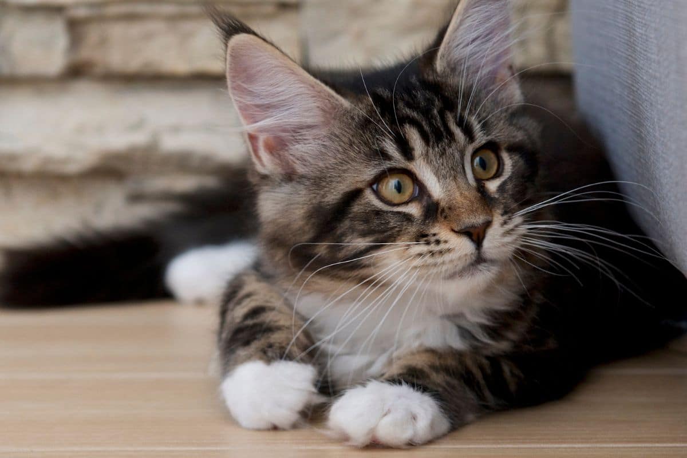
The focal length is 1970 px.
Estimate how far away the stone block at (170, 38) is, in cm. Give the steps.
Endpoints: (70, 40), (301, 38)
Physical span ≈ 11.4 cm
Span in pixels = √((301 − 70)² + (40 − 38)²) = 231 px
Distance from the camera = focal length × physical span / span in pixels = 1970 × 11.4 / 231 = 97.2 cm
